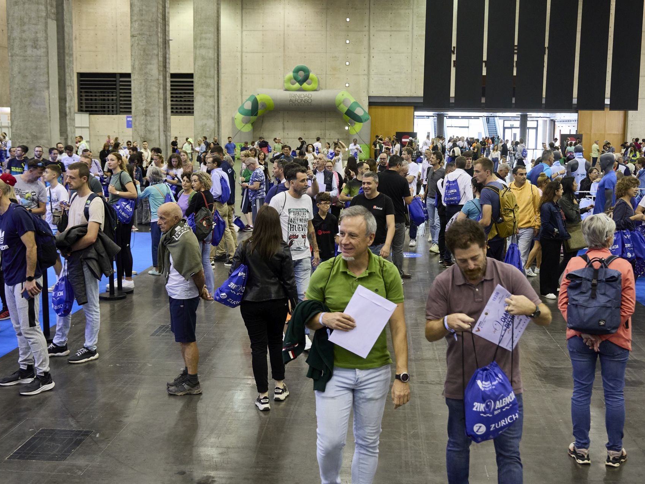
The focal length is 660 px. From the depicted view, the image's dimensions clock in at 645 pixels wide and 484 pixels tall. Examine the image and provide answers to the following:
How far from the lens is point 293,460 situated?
14.6 ft

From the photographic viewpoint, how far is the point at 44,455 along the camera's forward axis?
4459mm

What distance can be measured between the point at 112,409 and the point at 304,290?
223 cm

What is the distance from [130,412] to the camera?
521 cm

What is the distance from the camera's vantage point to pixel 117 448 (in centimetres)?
460

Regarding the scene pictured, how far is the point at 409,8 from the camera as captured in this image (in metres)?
32.3

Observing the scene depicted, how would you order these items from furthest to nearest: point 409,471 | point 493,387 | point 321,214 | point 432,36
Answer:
point 432,36
point 321,214
point 409,471
point 493,387

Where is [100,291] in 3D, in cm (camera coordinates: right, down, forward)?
(-314, 70, 939)

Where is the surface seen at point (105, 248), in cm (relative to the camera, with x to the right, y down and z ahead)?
(-211, 7, 646)

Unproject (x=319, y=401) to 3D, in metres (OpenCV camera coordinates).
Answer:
(-0.02, 0.82, 3.40)

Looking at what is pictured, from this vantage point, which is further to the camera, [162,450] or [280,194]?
[280,194]

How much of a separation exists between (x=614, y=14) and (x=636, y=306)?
2652 centimetres

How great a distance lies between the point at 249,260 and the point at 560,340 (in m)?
3.98

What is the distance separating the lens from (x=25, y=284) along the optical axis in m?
5.45

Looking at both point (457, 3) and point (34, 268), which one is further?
point (457, 3)

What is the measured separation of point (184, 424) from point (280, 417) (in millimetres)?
729

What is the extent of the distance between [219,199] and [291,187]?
4.29 meters

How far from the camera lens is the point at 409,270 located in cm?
1102

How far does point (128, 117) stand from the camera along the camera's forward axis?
33.6 metres

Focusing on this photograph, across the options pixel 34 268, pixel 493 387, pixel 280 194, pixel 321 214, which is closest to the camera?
pixel 493 387

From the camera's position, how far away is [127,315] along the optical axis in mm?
8123

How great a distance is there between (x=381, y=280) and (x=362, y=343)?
346mm
